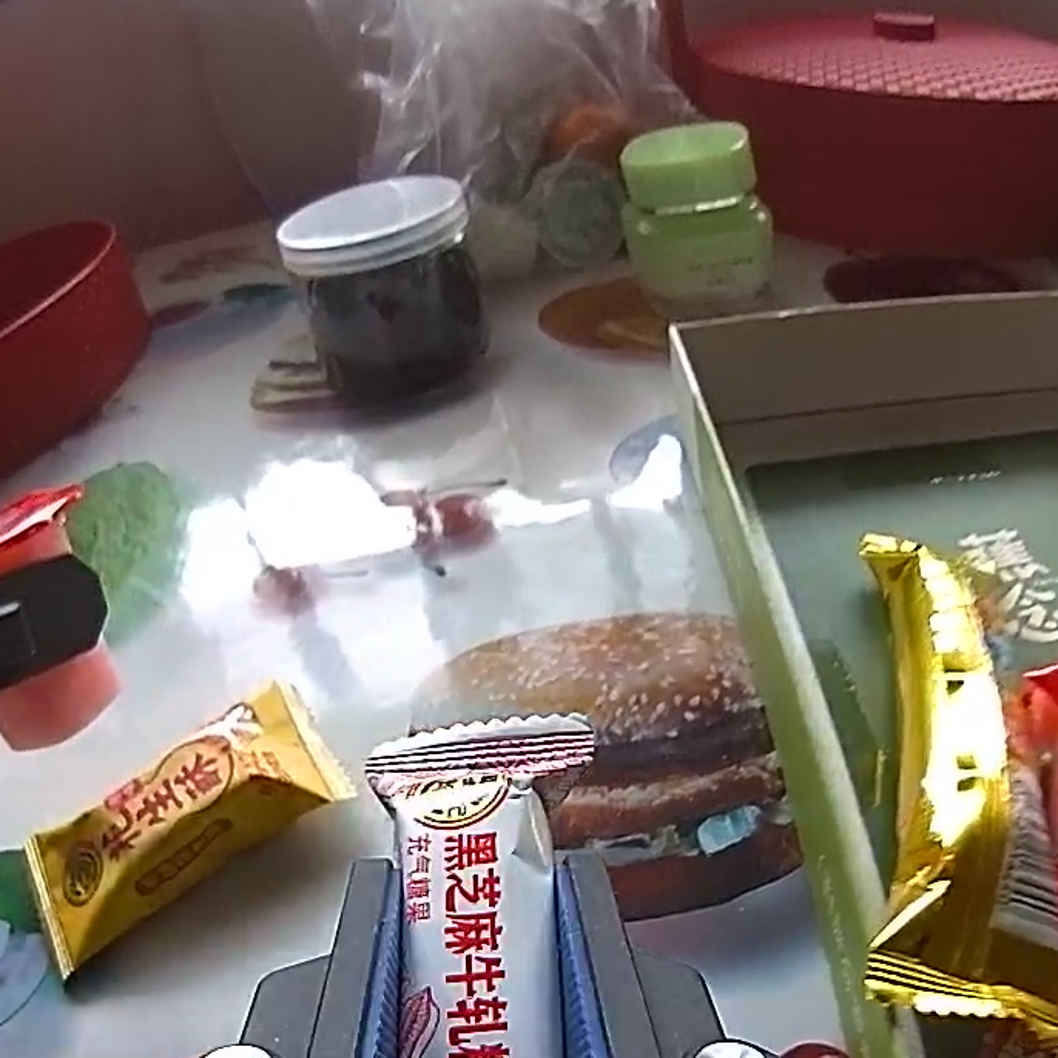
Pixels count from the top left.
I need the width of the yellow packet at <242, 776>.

2.6 cm.

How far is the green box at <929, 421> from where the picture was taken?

25.8 cm.

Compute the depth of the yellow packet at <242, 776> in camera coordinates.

19.4 cm.

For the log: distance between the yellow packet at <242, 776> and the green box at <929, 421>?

21.9 cm.

